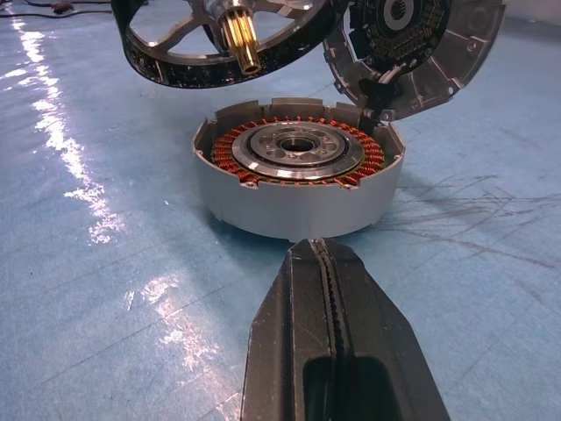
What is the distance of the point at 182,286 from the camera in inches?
5.18

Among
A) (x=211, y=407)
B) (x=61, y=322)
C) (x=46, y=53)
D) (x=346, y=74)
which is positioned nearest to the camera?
(x=211, y=407)

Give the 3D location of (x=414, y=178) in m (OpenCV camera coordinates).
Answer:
(0.076, -0.019, 0.190)

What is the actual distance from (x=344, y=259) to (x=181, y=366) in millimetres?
63

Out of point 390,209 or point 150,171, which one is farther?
point 150,171

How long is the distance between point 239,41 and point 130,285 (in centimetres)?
9.8

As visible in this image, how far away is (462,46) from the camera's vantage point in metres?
0.132

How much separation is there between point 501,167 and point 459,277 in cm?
10.0

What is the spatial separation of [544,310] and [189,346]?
12.4 cm

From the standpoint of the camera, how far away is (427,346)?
0.368 feet

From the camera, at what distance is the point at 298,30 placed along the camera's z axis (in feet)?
0.434

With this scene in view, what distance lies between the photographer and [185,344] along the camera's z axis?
113 mm

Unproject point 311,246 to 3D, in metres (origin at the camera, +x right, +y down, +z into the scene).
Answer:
(0.009, 0.009, 0.090)

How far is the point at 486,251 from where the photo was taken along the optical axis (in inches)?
5.72

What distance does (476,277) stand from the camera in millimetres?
134

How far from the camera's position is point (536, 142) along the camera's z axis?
0.218 metres

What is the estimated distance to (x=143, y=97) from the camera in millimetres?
289

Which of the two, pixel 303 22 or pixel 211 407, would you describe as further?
pixel 303 22

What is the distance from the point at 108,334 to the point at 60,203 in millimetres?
90

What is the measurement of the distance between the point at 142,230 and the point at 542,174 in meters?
0.211

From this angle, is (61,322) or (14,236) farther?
(14,236)

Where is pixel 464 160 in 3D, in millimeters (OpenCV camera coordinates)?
(112, -31, 204)

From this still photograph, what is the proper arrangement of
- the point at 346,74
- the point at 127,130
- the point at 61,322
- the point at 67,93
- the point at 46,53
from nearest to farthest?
the point at 61,322, the point at 346,74, the point at 127,130, the point at 67,93, the point at 46,53
